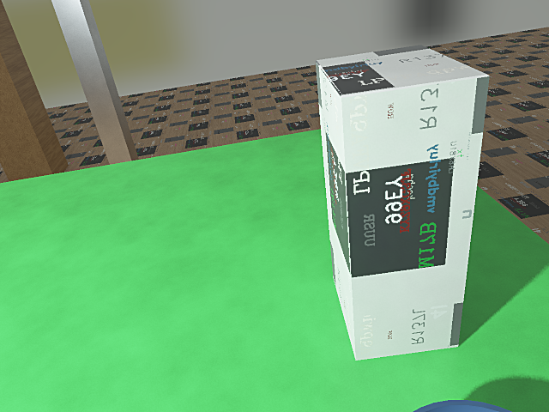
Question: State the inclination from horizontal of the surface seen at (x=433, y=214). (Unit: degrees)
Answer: 90

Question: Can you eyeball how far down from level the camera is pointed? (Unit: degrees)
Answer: 29

